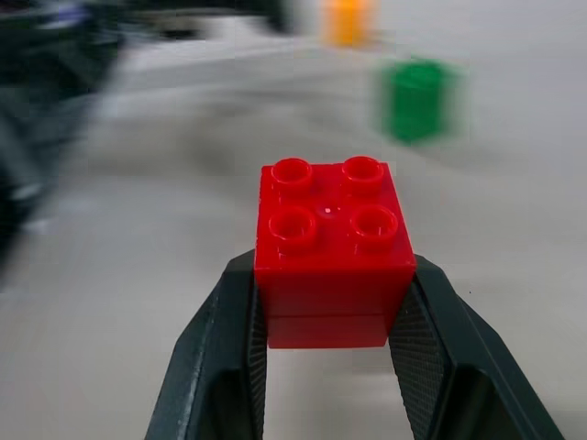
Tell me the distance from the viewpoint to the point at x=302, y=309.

Around 7.8 centimeters

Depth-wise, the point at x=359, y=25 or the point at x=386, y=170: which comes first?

The point at x=386, y=170

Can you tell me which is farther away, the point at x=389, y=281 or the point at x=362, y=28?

The point at x=362, y=28

